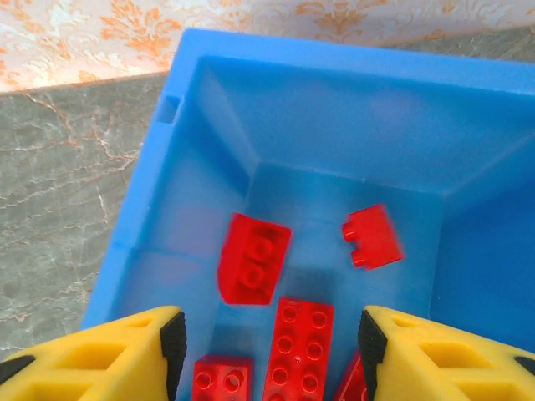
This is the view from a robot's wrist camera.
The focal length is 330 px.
Input: If the small red brick located at x=372, y=236 were nudged slightly to the right from the camera's view, would the small red brick located at x=372, y=236 and the rounded red brick located at x=255, y=258 end up closer together or further apart?
Output: further apart
Input: If a finger tracing straight across the picture must touch the rounded red brick located at x=255, y=258 before the small red brick located at x=372, y=236, does it start from the right or left?
Output: left
